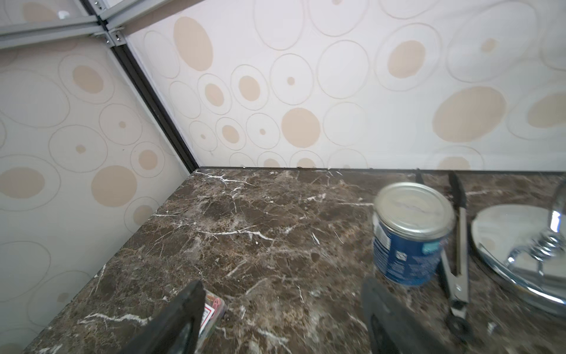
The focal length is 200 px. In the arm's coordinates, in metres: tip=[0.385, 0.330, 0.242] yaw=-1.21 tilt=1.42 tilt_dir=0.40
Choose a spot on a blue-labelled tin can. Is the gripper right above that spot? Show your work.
Blue-labelled tin can: pixel (411, 236)
Spot straight below the gripper: below the image
Error right in the image: about 0.116 m
Error up in the image: about 0.096 m
Image right, in the arm's axes = (cos(yaw), sin(yaw)) = (cos(-1.21), sin(-1.21)) = (0.353, -0.936)
Image up, in the arm's axes = (-sin(yaw), cos(yaw)) = (0.936, 0.353)
Move = error right * image right + error up * image up = 0.116 * (0.353, -0.936) + 0.096 * (0.936, 0.353) = (0.131, -0.075) m
Goal = tip + move = (0.385, 0.330) + (0.131, -0.075) = (0.516, 0.255) m
Length of the move = sqrt(0.131^2 + (-0.075)^2) = 0.151 m
Lined up (within 0.02 m)? 0.151 >= 0.02, so no
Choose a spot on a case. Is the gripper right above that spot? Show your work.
Case: pixel (213, 309)
Spot straight below the gripper: below the image
Error right in the image: about -0.161 m
Error up in the image: about 0.087 m
Image right, in the arm's axes = (cos(yaw), sin(yaw)) = (cos(-1.21), sin(-1.21)) = (0.353, -0.936)
Image up, in the arm's axes = (-sin(yaw), cos(yaw)) = (0.936, 0.353)
Move = error right * image right + error up * image up = -0.161 * (0.353, -0.936) + 0.087 * (0.936, 0.353) = (0.025, 0.181) m
Goal = tip + move = (0.385, 0.330) + (0.025, 0.181) = (0.410, 0.511) m
Length of the move = sqrt(0.025^2 + 0.181^2) = 0.183 m
Lined up (within 0.02 m)? 0.183 >= 0.02, so no
